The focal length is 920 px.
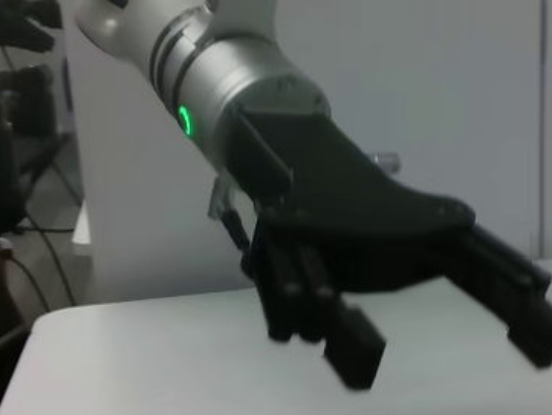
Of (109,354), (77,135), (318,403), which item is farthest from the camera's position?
(77,135)

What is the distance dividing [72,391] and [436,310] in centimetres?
27.7

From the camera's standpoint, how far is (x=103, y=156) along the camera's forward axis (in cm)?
78.7

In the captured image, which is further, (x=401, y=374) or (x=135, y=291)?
(x=135, y=291)

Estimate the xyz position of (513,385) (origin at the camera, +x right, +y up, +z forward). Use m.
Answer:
(0.148, -0.111, 0.572)

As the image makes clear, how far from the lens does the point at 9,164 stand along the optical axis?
1442 mm

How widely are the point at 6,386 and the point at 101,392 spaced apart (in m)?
0.120

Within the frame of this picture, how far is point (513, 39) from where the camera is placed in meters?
0.790

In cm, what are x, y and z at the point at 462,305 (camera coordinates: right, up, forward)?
(14.6, -7.7, 72.0)

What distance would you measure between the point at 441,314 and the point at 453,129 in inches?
7.19

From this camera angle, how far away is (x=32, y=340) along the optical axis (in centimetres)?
70.7

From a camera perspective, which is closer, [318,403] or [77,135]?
[318,403]

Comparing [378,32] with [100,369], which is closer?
[100,369]

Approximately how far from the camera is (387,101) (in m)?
0.793

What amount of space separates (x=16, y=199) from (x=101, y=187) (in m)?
0.718

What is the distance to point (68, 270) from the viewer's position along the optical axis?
185.2 centimetres

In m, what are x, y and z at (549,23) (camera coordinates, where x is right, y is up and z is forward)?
(0.235, 0.158, 0.790)

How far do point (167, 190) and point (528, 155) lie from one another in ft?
1.047

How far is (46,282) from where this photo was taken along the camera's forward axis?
1.889 meters

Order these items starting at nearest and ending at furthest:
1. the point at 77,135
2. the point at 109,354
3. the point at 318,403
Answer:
the point at 318,403, the point at 109,354, the point at 77,135

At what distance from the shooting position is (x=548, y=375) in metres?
0.580

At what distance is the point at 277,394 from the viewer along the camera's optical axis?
0.587 metres

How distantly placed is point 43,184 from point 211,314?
126.4 centimetres
